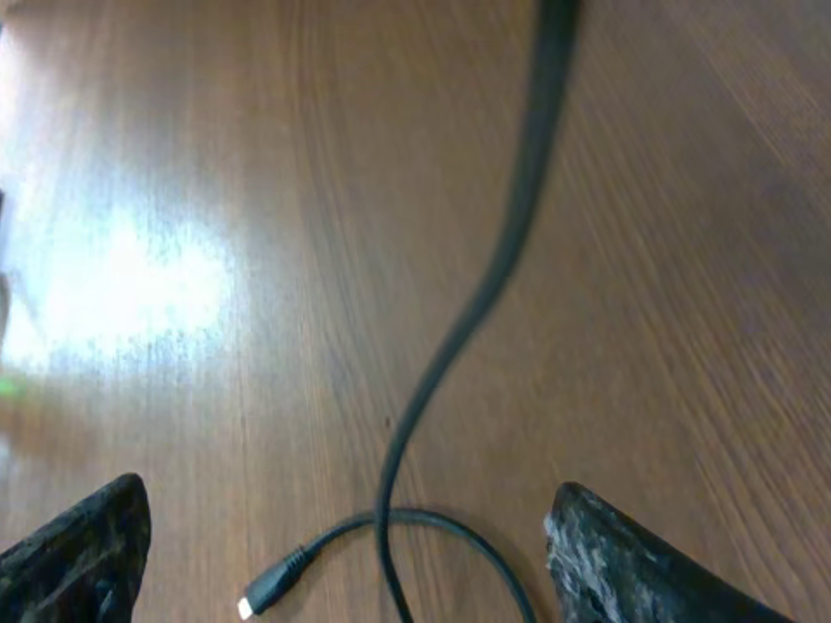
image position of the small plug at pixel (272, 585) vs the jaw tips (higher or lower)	lower
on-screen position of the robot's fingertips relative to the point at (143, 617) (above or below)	above
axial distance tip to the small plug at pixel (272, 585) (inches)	5.3
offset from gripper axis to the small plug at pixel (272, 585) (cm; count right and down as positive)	[-4.3, 18.3]
